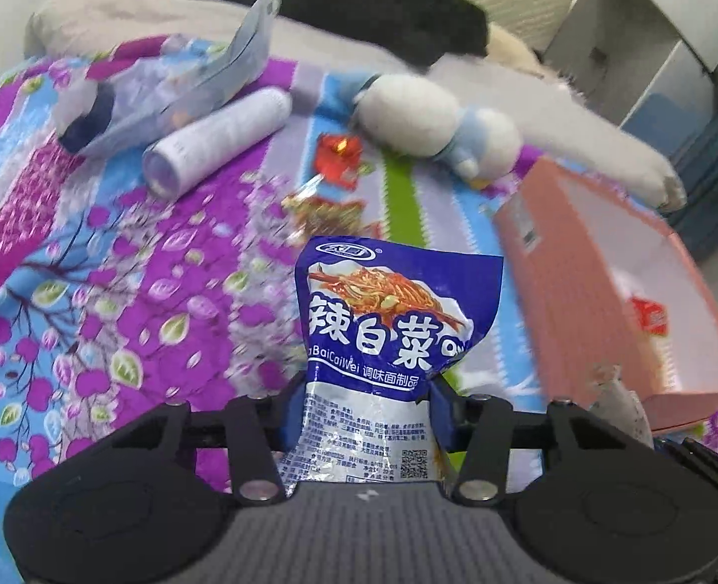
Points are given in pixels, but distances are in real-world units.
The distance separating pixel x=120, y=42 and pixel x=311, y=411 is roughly 0.613 meters.
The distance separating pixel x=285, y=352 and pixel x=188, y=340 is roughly 0.070 meters.
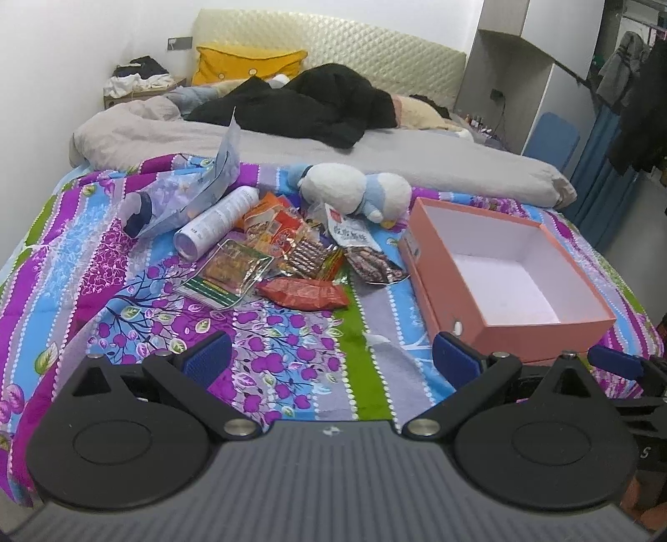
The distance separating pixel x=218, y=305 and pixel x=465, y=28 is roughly 2.385 meters.
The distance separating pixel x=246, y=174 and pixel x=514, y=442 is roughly 0.666 meters.
